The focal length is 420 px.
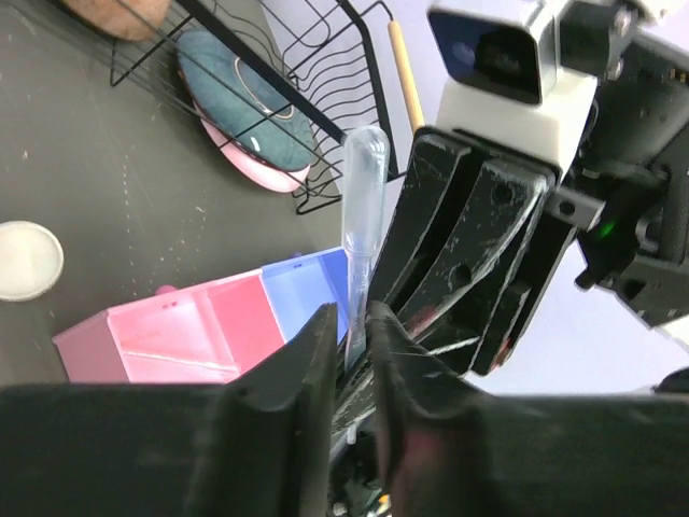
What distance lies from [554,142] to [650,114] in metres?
0.063

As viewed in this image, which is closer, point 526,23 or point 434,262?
point 526,23

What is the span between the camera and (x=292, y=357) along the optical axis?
0.307ft

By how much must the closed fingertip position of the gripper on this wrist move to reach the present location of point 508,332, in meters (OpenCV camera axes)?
(0.067, 0.012, 0.032)

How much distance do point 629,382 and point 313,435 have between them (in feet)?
2.387

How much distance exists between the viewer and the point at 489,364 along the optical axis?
0.191 meters

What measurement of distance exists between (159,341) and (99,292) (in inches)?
2.47

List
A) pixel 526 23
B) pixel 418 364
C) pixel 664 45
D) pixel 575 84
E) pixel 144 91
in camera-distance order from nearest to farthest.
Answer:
pixel 418 364, pixel 526 23, pixel 575 84, pixel 664 45, pixel 144 91

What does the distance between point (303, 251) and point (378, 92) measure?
262 millimetres

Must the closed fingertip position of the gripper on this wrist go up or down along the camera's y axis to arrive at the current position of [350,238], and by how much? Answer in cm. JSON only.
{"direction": "up", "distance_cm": 2.5}

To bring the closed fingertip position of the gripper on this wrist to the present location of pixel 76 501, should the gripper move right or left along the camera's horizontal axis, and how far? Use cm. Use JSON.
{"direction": "left", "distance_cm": 2.0}

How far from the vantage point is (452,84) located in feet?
0.560

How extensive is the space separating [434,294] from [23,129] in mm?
350

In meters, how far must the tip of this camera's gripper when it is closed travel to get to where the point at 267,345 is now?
0.265

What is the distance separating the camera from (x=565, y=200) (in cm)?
15.5

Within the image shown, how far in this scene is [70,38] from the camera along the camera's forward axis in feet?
1.269

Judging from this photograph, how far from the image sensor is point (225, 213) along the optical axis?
0.482 meters

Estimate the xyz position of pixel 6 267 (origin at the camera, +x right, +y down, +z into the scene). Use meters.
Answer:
(-0.228, 0.006, 0.277)

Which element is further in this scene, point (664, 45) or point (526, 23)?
point (664, 45)

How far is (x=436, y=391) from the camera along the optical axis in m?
0.073

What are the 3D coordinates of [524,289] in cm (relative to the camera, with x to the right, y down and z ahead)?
(7.4, 1.3, 17.7)

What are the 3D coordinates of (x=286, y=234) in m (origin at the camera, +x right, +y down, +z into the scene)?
(-0.085, -0.034, 0.569)

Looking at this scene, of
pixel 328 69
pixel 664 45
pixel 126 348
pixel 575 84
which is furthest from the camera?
pixel 328 69

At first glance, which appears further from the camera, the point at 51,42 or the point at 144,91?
the point at 144,91

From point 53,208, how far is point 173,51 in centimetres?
26.6

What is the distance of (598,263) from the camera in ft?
0.753

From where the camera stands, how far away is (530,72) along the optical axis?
0.464ft
